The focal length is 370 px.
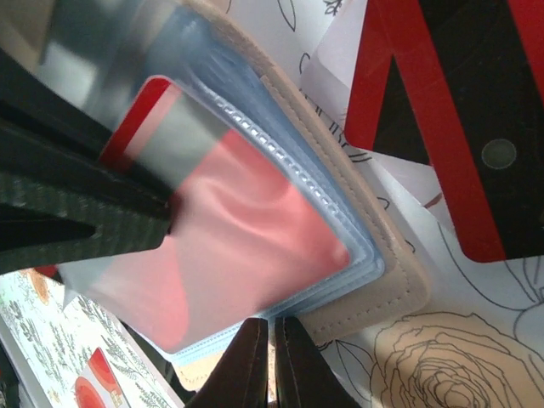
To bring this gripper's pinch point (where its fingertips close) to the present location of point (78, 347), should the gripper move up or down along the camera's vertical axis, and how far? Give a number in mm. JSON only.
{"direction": "down", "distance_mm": 51}

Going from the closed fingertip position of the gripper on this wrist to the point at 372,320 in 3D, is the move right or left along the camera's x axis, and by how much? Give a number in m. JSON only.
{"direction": "right", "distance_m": 0.021}

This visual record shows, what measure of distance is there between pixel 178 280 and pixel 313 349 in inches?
1.86

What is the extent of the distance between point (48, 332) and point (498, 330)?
280mm

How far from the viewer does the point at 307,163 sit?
2.95 inches

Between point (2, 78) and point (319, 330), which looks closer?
point (2, 78)

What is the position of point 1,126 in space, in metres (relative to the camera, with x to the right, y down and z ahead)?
(-0.046, -0.013, 0.061)

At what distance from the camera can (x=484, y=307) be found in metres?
0.067

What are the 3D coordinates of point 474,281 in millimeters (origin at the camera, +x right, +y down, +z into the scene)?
(37, 14, 67)

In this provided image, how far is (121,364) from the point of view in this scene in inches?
7.04

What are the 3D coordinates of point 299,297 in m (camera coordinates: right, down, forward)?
(0.007, 0.023, 0.087)

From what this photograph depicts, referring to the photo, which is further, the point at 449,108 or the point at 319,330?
the point at 319,330

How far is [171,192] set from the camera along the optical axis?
0.273 ft

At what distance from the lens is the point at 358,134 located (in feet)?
0.240

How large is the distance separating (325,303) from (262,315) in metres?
0.019

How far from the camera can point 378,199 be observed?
2.97 inches

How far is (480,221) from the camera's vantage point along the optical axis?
0.062 m

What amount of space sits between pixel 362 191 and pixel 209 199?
1.33 inches

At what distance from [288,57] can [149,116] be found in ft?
0.111

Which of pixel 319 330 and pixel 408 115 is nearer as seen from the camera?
pixel 408 115

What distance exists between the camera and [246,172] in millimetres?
77

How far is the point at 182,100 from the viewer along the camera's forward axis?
6.8 cm

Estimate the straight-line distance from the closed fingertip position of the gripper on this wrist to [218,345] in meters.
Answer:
0.026

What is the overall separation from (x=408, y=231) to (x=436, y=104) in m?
0.025

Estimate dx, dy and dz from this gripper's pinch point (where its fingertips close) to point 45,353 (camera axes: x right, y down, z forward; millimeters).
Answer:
(-170, 77, 173)
